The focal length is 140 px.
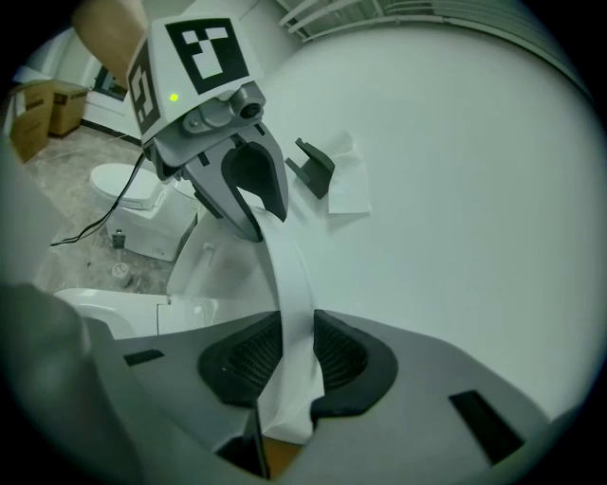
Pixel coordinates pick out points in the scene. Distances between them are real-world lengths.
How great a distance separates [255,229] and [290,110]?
902mm

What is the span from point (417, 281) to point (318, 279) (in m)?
0.24

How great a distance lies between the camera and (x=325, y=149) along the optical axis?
0.36 metres

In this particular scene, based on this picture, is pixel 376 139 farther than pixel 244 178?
Yes

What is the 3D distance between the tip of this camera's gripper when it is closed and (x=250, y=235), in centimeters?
7.5

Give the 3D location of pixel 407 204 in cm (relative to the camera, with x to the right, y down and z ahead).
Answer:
(24.4, -8.2, 28.1)

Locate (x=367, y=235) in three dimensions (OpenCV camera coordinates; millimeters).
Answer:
(160, -11, 325)

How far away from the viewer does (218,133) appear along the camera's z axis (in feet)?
0.30

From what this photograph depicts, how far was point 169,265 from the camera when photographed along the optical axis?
2.703 feet

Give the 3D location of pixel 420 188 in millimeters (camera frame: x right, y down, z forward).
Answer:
(277, -120, 266)

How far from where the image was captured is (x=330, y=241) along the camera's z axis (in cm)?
38.1

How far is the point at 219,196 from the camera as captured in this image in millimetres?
103

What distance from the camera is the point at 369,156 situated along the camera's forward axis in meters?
0.35

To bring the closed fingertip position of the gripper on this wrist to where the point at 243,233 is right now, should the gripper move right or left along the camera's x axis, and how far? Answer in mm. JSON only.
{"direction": "left", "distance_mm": 46}

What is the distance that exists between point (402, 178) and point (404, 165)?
4.1cm

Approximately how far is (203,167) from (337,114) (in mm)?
611

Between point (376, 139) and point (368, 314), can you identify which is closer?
point (368, 314)

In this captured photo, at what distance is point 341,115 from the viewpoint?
0.44m

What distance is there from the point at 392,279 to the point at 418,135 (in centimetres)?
38.8

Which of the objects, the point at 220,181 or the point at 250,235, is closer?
the point at 220,181

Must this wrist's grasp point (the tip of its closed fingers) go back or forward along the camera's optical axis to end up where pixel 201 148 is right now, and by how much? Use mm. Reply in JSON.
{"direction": "back", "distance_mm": 23}

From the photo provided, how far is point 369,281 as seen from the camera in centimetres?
30.3

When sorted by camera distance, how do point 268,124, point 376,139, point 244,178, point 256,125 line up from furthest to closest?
1. point 268,124
2. point 376,139
3. point 244,178
4. point 256,125

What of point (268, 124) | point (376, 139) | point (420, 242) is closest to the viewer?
point (420, 242)

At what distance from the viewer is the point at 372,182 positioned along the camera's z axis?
1.110 ft

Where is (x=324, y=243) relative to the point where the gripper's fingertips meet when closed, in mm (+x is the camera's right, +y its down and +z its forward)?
(73, -42, 283)

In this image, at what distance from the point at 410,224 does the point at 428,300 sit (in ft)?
0.55
